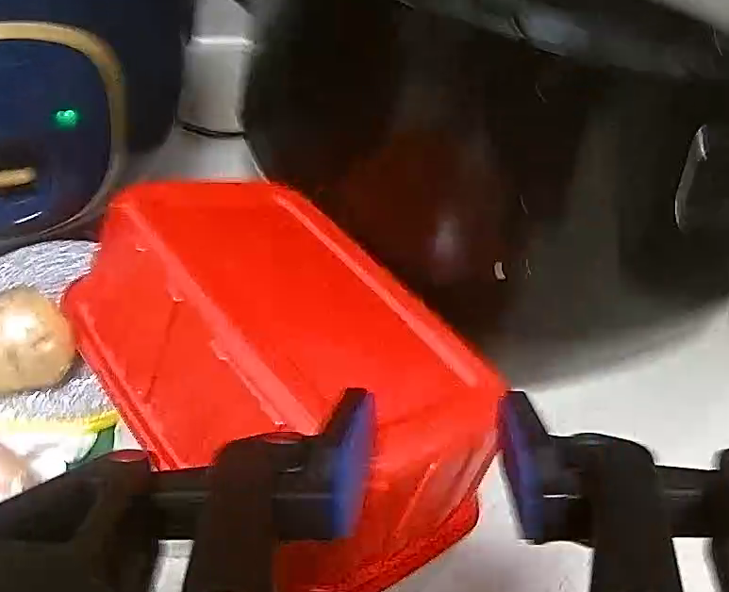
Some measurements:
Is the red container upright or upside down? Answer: The red container is upside down, with its base facing up.
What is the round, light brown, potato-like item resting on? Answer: It is resting on a grey, textured item with a yellow edge.
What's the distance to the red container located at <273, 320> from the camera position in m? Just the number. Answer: 0.215
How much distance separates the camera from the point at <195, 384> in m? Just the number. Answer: 0.208
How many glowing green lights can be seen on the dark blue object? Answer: There is one glowing green light.
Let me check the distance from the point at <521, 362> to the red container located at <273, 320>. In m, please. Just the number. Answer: 0.136
